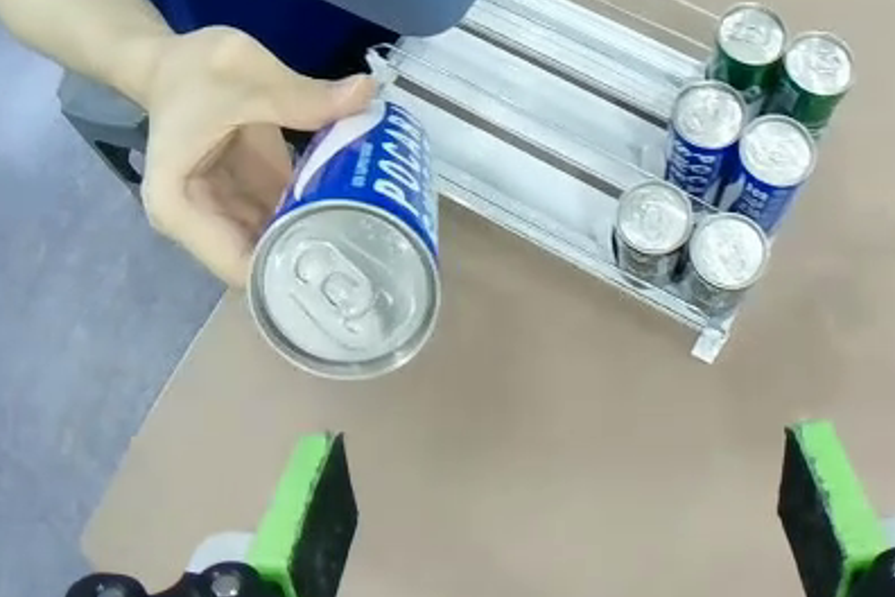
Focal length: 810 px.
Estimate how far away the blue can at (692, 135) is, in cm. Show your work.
Actual size ≈ 4.6 cm
Edge pixels: (669, 127), (733, 149)
Apparent size = √((733 - 669)² + (149 - 127)²) = 68 px
Depth = focal length · actual size / apparent size = 810 · 4.6 / 68 = 54.8 cm
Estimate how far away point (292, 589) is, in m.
0.100
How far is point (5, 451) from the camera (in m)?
1.449
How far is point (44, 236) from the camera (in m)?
1.640
